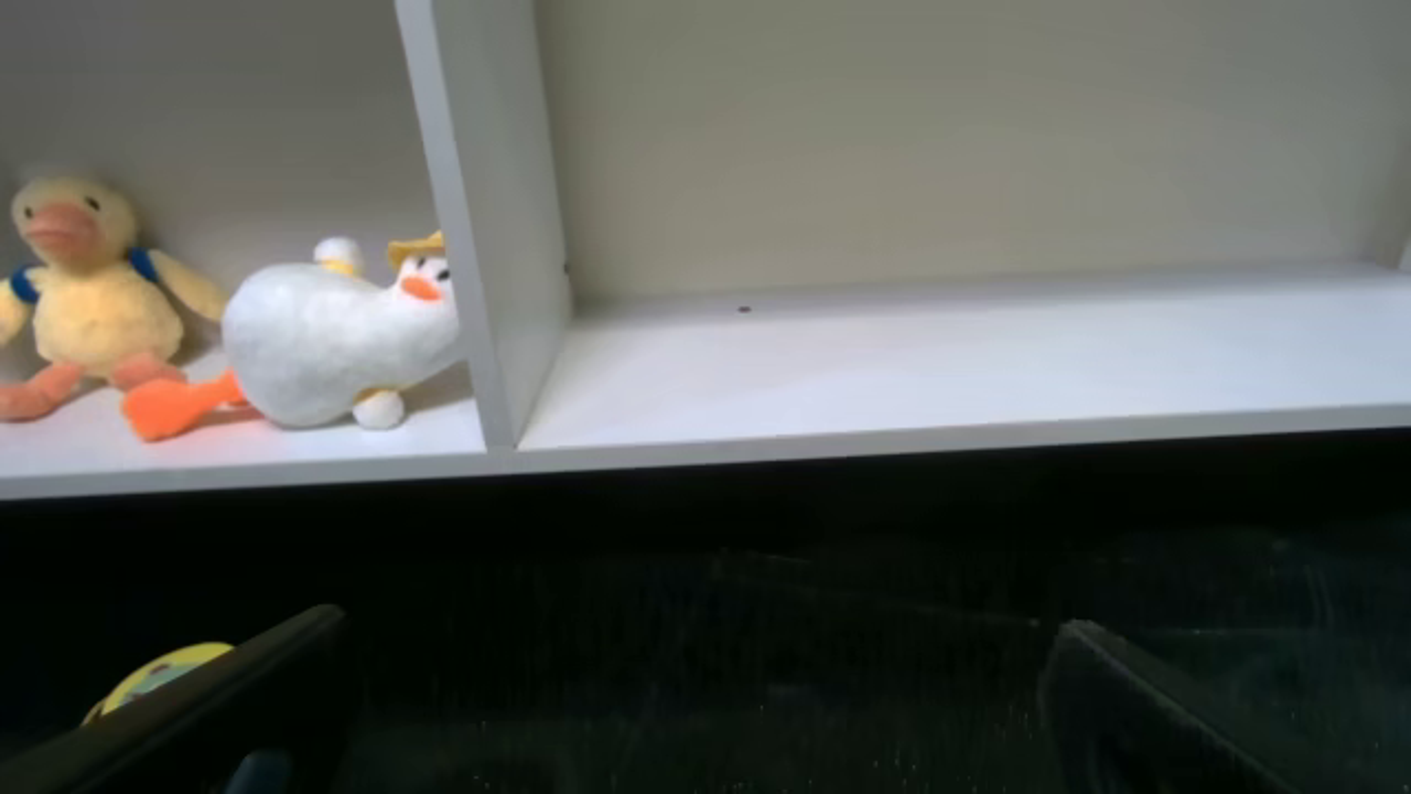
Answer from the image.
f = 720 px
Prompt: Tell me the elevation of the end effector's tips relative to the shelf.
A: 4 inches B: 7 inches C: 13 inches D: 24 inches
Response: A: 4 inches

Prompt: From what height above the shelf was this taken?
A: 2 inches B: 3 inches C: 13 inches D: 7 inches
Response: D: 7 inches

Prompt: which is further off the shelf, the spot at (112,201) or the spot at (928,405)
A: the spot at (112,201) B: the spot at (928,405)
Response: A: the spot at (112,201)

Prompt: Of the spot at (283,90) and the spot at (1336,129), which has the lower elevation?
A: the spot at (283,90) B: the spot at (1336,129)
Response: B: the spot at (1336,129)

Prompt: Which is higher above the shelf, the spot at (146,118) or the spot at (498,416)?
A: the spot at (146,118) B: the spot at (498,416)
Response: A: the spot at (146,118)

